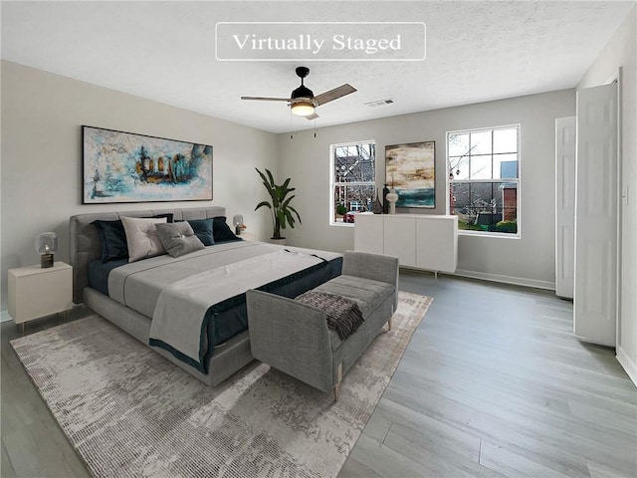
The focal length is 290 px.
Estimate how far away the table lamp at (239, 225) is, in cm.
521.1
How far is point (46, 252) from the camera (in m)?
3.03
